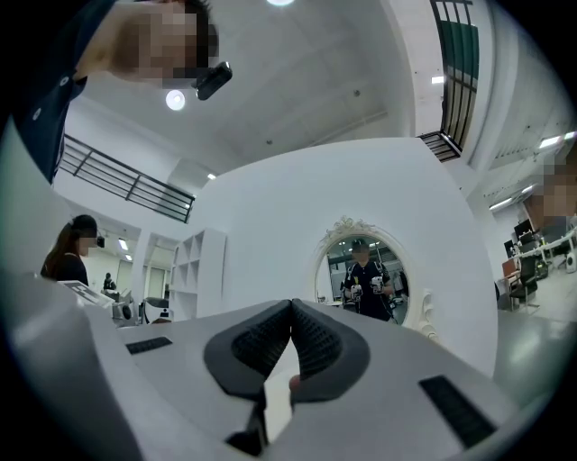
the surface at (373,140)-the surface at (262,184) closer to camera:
surface at (373,140)
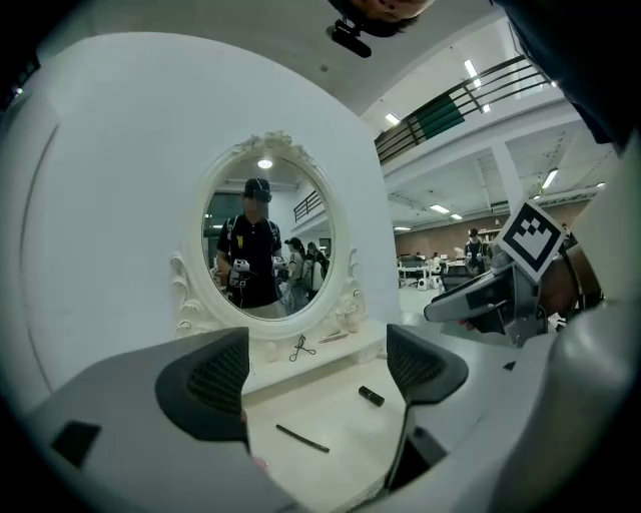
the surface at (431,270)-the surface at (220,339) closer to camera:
surface at (220,339)
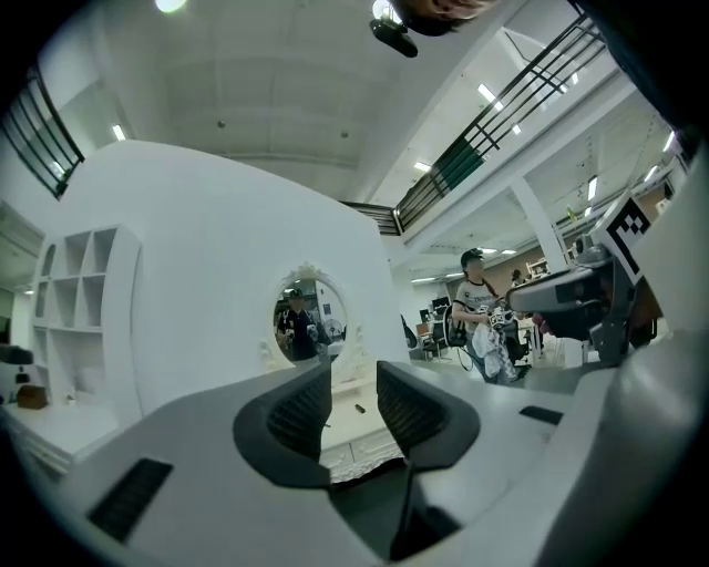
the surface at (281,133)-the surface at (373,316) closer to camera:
surface at (373,316)
